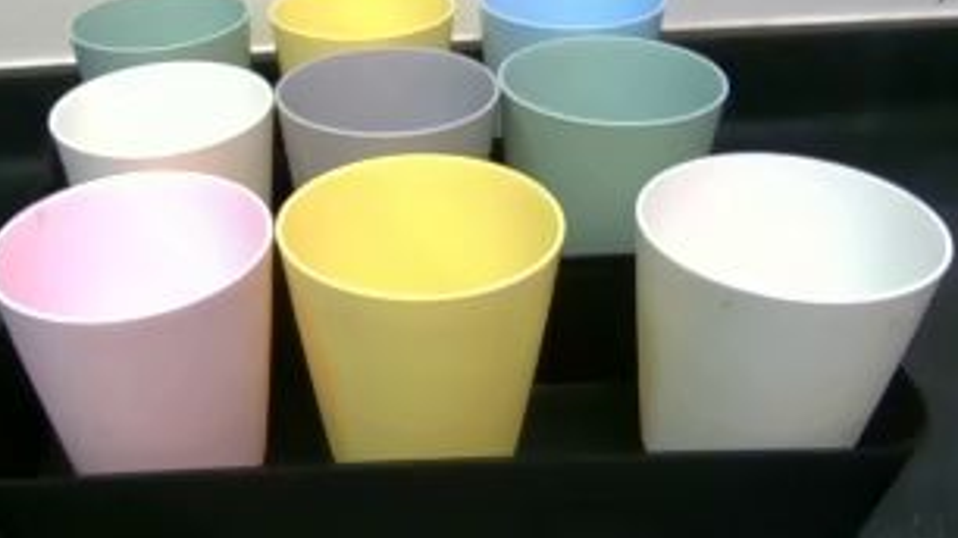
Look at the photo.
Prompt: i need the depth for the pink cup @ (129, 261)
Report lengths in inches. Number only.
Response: 12.3

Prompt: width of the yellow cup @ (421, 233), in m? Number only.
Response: 0.066

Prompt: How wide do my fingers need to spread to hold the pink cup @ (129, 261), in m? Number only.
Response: 0.069

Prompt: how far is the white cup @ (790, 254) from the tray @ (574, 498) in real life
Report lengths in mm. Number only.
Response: 97

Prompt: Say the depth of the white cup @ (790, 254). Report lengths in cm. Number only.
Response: 29.7

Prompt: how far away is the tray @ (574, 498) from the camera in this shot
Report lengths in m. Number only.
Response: 0.280

